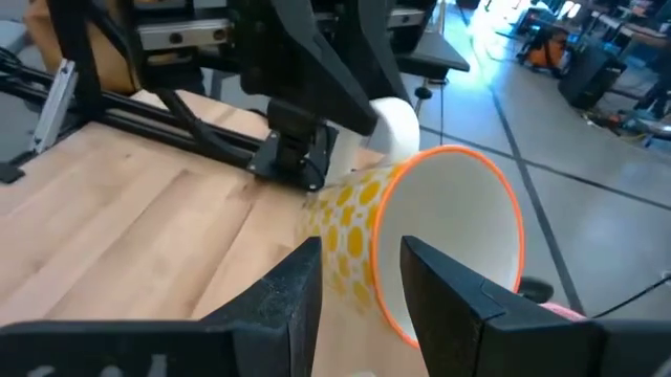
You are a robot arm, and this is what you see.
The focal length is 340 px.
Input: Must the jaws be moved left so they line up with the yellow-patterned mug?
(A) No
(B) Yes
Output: (A)
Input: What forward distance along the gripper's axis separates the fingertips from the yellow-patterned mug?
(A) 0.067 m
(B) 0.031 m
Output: (A)
